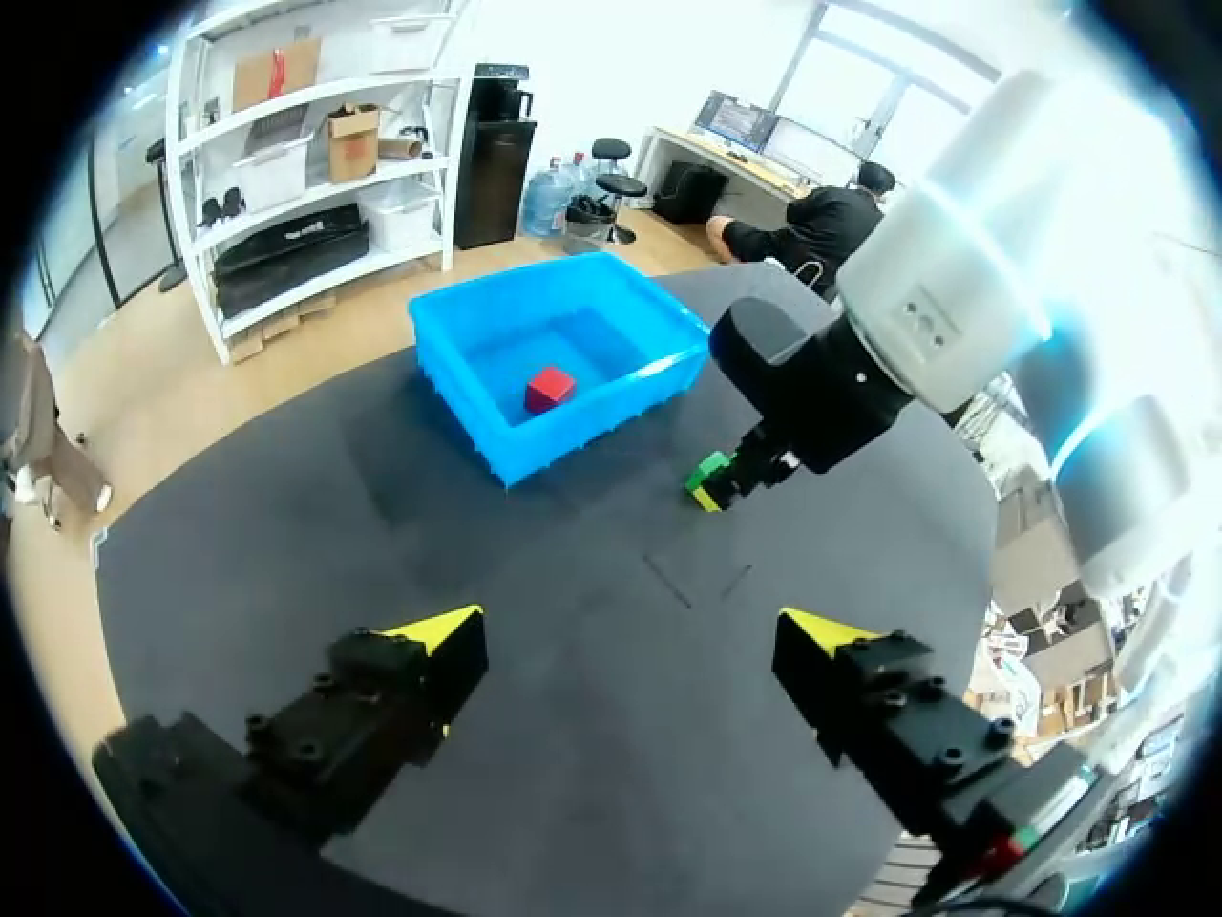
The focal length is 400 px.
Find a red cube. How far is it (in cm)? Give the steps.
Location: (550, 388)
Edges: (528, 410), (564, 373)
Size in pixels = √((564 - 528)² + (410 - 373)²) = 52 px
Real size ≈ 4.2 cm
Depth = focal length · real size / size in pixels = 400 · 4.2 / 52 = 32.3 cm
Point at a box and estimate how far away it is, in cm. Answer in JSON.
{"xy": [556, 352], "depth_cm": 37.6}
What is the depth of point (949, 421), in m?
1.043
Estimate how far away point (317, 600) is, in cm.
19.3
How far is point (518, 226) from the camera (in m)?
1.900
